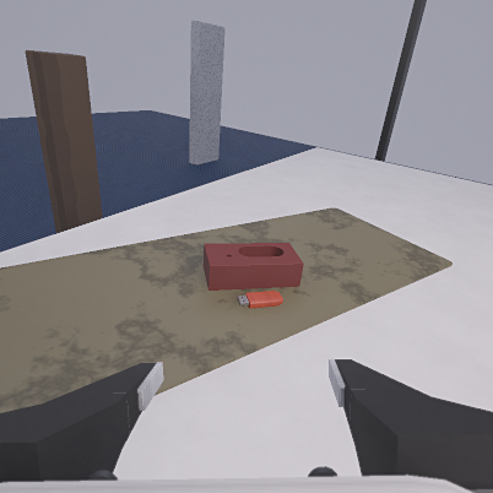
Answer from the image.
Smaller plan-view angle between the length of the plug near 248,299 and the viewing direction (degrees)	73
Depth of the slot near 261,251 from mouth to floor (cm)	1.3
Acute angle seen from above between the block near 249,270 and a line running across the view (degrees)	12
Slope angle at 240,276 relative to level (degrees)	90
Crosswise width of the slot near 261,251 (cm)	2.6
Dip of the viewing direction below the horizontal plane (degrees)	26
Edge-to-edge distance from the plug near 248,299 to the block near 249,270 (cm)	1.7
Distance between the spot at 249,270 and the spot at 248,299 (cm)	3.6
